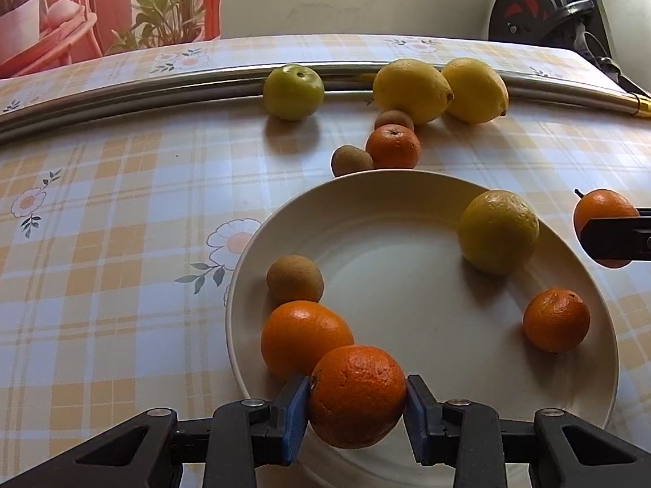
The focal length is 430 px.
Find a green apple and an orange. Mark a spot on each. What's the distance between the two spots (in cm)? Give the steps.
Green apple: at (293, 89), depth ≈ 29.3 cm
Orange: at (357, 400), depth ≈ 12.9 cm
Gap across the image ≈ 18.6 cm
Depth gap = 29.3 − 12.9 = 16.4 cm
Distance = √(gap across the image² + depth gap²) = √(18.6² + 16.4²) = 24.8 cm
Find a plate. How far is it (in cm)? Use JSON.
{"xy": [379, 233], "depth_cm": 25.1}
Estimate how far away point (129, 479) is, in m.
0.062
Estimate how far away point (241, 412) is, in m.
0.097
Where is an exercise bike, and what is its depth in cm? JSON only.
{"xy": [547, 6], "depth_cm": 99.3}
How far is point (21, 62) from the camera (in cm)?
47.9
